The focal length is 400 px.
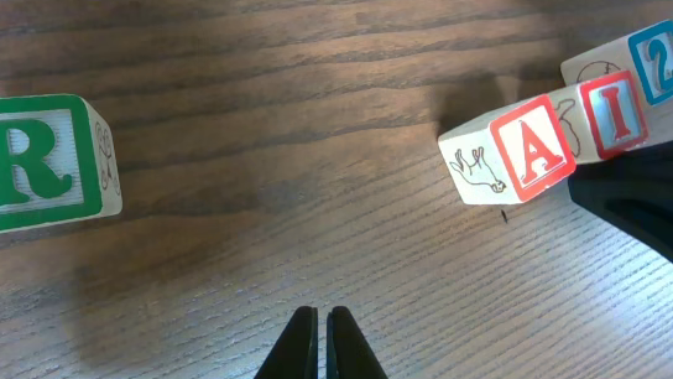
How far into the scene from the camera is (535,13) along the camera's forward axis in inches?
7.23

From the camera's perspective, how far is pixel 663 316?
7.99 inches

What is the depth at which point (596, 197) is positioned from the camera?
0.536ft

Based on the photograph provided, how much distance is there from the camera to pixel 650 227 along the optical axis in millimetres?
155

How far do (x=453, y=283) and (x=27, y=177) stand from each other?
144mm

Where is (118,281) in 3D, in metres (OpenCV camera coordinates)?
(-0.067, 0.028, 0.120)

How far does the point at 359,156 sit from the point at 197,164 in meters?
0.06

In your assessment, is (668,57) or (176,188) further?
(668,57)

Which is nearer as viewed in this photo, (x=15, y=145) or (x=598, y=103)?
(x=15, y=145)

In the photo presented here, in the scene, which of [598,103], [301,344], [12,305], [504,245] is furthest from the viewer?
[504,245]

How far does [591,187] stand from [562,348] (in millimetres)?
73

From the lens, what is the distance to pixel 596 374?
186 mm

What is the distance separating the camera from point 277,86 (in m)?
0.14

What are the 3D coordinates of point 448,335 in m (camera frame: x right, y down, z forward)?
(0.044, 0.057, 0.160)

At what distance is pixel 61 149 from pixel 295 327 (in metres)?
0.07

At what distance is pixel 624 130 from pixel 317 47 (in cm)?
12.0

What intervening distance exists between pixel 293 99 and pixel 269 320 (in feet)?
0.25

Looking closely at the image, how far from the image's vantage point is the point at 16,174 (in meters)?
0.09

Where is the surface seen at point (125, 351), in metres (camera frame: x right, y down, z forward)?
(-0.065, 0.050, 0.120)

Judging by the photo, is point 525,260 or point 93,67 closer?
point 93,67

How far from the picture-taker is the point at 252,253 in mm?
135

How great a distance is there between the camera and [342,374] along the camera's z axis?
6.3 centimetres

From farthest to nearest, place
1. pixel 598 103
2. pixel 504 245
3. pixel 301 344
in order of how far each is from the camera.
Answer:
pixel 504 245
pixel 598 103
pixel 301 344
